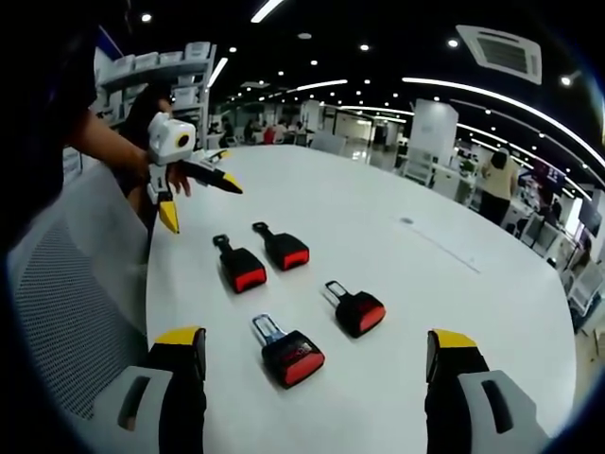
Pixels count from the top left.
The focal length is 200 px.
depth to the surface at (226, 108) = 5.163 m
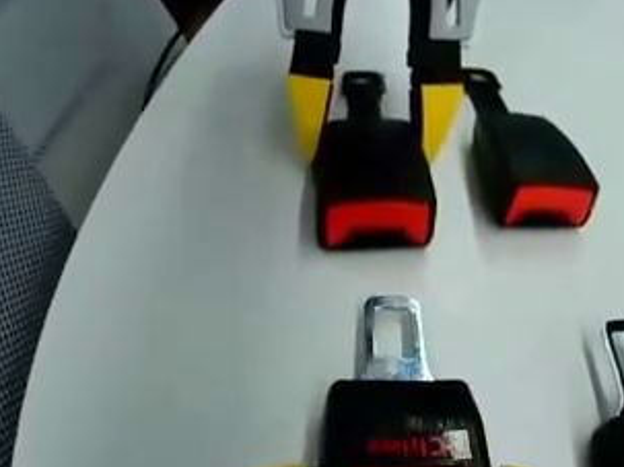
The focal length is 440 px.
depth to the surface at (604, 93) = 0.285 m
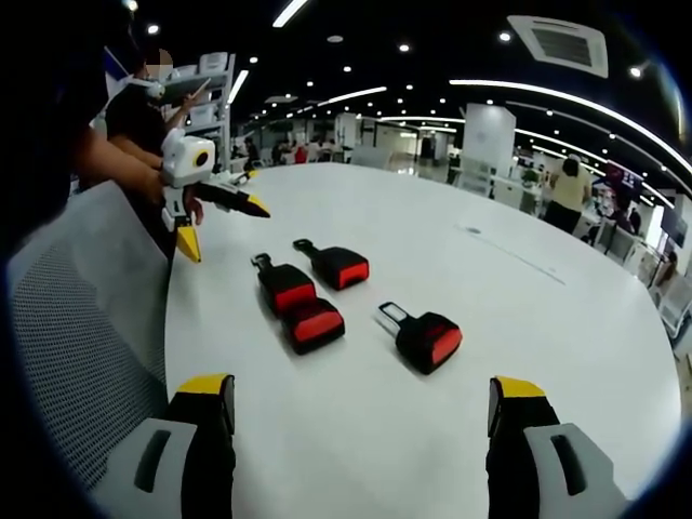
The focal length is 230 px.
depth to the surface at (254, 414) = 0.138 m
